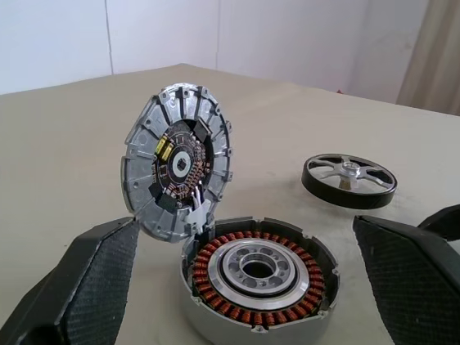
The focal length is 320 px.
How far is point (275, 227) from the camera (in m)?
0.222
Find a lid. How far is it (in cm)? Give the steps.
Pixel: (175, 175)
Edge pixels: (176, 84), (176, 241)
Span in the image = 241 - 84 = 157 px
Actual span ≈ 8.7 cm
Distance from the camera = focal length * actual span / span in the image = 320 * 8.7 / 157 = 17.7 cm
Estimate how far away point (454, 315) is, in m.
0.061
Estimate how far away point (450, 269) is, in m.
0.065
